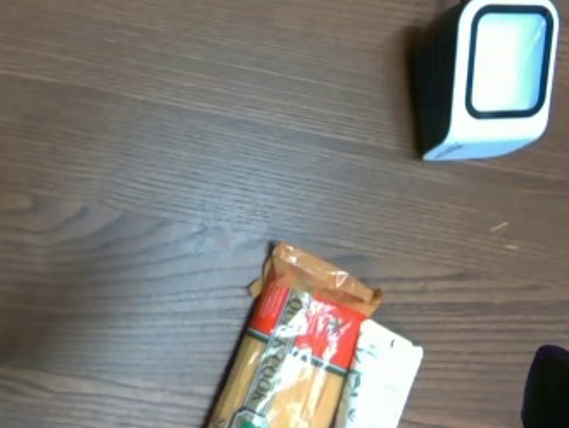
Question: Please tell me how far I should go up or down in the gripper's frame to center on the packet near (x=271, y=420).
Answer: 10.2 in down

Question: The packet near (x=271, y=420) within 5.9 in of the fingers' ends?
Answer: no

